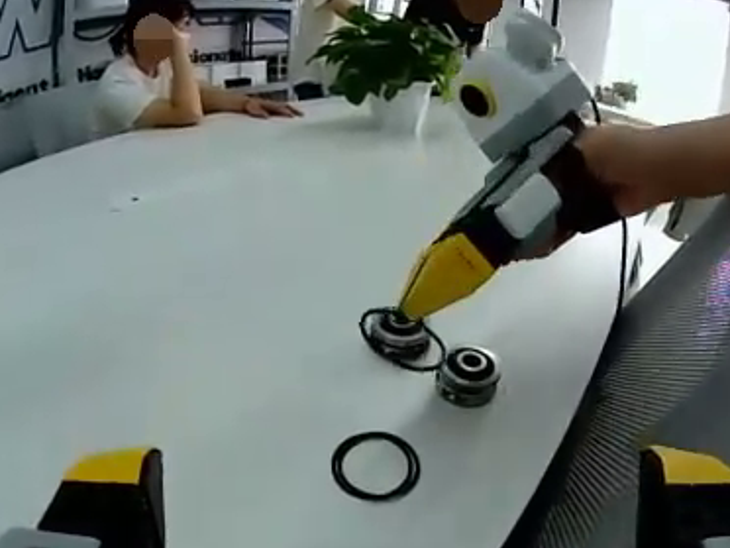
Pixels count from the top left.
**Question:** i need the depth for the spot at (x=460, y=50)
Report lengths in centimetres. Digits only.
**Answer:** 88.8

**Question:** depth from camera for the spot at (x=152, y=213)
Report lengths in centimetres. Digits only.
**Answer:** 49.3

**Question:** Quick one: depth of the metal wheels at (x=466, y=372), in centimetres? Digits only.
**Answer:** 24.5

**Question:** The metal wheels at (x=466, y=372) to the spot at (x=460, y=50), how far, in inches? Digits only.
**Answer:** 35.4

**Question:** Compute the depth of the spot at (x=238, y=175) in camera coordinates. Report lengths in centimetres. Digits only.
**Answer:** 62.3

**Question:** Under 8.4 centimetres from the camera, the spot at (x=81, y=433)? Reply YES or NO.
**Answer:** NO

